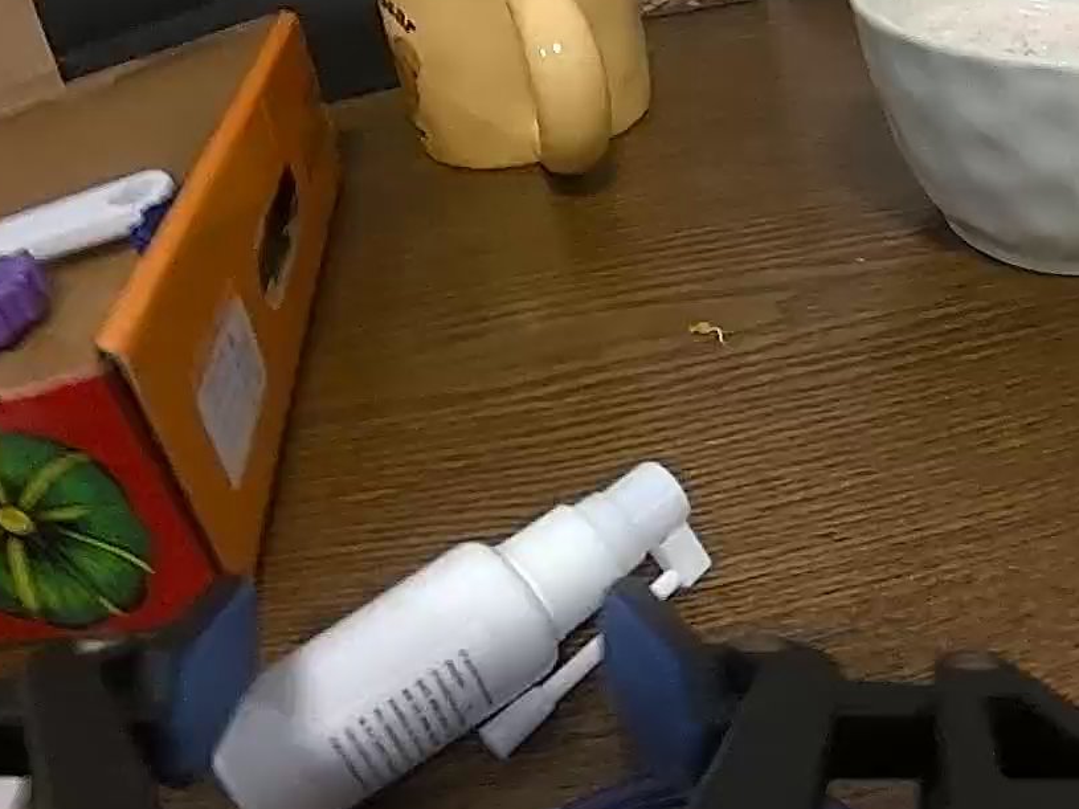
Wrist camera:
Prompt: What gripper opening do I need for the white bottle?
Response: 2.7 cm

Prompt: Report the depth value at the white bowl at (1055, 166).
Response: 18.8 cm

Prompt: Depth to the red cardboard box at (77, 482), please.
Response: 17.8 cm

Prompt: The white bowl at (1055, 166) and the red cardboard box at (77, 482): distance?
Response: 22.0 cm

